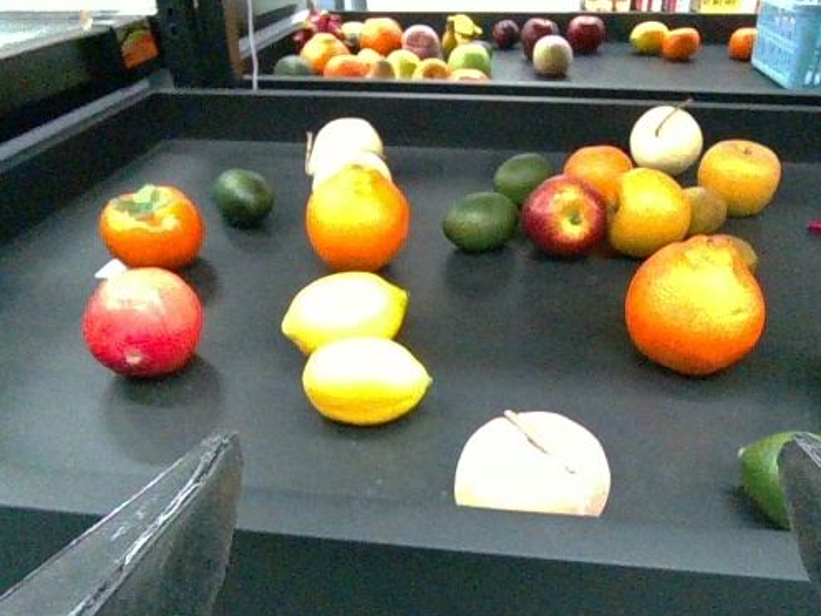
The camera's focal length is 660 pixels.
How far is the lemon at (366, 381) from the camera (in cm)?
43.8
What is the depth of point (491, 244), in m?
0.671
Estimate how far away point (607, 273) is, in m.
0.643
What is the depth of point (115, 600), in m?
0.069
